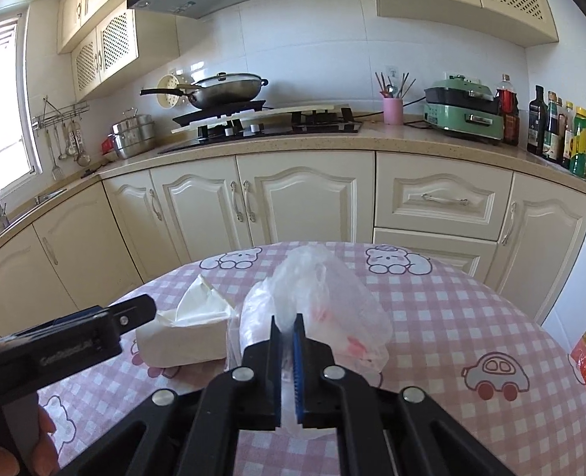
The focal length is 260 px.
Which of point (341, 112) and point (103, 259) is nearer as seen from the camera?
point (341, 112)

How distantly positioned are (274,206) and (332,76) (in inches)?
28.47

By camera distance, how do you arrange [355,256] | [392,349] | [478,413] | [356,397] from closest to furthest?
[356,397] < [478,413] < [392,349] < [355,256]

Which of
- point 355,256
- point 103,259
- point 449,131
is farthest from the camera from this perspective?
point 103,259

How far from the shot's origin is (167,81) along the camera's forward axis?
3.921 ft

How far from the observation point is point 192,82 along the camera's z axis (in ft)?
3.922

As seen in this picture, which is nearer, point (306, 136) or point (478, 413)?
point (478, 413)

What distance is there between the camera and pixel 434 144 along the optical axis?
0.541 m

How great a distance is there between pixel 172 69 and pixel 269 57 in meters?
0.636

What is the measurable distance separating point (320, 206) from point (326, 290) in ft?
2.042

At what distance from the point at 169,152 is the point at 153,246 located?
0.488 meters

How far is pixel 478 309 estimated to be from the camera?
0.644 feet

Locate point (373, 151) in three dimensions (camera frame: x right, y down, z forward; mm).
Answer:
(205, -223, 610)

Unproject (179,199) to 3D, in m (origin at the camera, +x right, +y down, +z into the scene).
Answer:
(-0.423, -0.151, 0.894)

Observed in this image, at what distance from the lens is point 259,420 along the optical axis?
60 mm

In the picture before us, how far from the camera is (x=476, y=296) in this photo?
210mm

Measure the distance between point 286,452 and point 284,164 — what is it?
2.229 feet

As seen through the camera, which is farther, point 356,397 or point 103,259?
point 103,259

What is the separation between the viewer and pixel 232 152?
729 mm

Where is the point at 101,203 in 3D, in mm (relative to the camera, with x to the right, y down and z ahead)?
(-939, -192, 1007)

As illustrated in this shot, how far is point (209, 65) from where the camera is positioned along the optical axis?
3.679ft

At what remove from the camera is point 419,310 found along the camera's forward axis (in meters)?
0.212

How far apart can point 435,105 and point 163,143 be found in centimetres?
150.9
